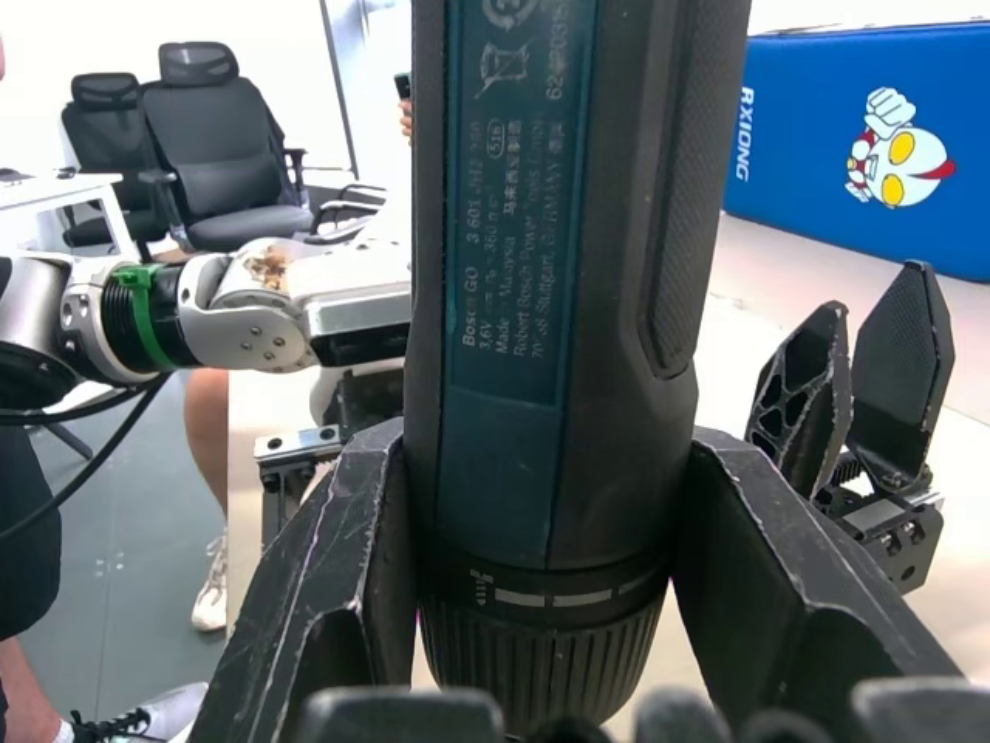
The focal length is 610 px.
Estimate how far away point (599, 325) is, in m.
0.06
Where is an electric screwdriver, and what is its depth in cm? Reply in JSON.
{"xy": [573, 138], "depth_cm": 5.7}
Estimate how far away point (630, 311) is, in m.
0.06
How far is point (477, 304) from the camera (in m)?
0.06
